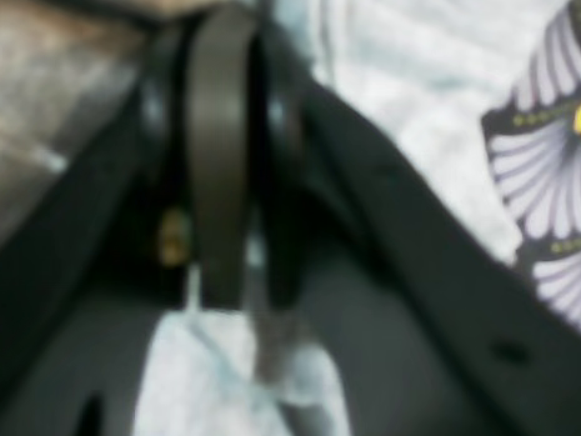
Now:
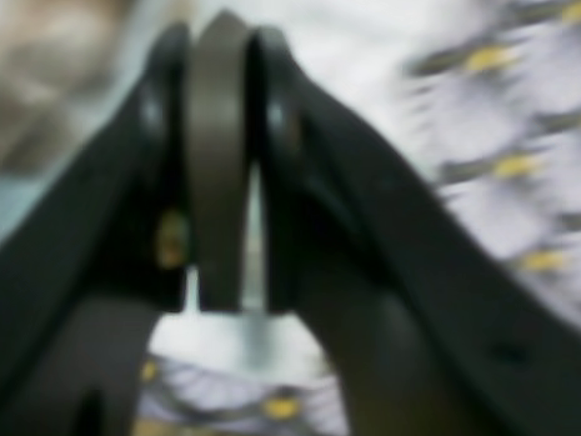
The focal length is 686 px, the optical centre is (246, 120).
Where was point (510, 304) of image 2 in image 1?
on the gripper
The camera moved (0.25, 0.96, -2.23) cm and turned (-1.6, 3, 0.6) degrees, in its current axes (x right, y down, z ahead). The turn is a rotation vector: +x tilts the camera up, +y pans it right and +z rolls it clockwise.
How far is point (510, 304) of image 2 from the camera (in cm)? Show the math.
In image 1: it moves with the camera, so can't triangulate
Depth by eye ≈ 6.3 cm
